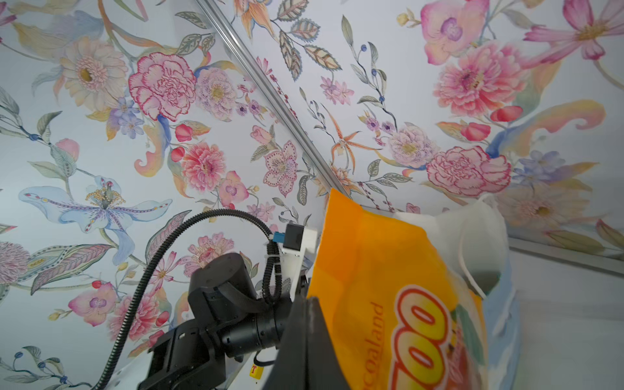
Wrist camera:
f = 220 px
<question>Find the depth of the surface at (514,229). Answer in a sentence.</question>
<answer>Seen from the camera, the surface at (514,229) lies at a depth of 473 millimetres.</answer>
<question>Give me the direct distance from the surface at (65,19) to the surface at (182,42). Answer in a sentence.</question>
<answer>Between the surface at (65,19) and the surface at (182,42), the distance is 224 millimetres.</answer>
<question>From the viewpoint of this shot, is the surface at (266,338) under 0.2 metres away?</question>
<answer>No.</answer>
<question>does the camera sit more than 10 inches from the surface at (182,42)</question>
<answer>Yes.</answer>
